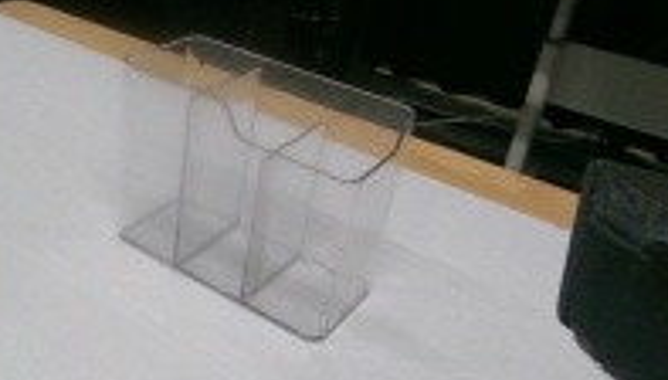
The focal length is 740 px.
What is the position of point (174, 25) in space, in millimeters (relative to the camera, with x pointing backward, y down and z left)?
(-1585, -363, 352)

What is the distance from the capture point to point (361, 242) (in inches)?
13.24

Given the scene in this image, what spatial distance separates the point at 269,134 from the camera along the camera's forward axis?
1.226ft

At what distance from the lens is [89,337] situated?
31.7cm

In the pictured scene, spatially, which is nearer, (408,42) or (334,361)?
(334,361)

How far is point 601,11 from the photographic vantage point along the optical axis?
1.953 m

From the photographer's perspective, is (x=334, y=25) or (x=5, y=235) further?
(x=334, y=25)

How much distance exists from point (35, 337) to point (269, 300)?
109mm

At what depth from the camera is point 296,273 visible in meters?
0.335

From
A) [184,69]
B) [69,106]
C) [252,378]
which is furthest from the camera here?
[69,106]

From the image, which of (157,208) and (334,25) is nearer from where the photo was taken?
(157,208)

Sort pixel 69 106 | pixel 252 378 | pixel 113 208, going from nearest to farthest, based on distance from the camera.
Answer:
1. pixel 252 378
2. pixel 113 208
3. pixel 69 106

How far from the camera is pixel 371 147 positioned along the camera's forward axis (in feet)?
1.150

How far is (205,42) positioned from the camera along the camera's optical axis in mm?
378

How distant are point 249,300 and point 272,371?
0.043m

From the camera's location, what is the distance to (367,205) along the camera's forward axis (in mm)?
322

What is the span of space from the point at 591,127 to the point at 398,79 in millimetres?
544

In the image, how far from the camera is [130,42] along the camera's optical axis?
683 millimetres

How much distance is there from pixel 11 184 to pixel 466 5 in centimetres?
183.3

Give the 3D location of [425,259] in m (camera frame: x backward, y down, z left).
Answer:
(-0.428, 0.038, -0.048)

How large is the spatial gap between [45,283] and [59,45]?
1.105ft

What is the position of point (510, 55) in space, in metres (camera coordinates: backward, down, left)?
(-2.127, -0.368, -0.467)

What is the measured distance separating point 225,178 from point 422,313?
0.124 metres
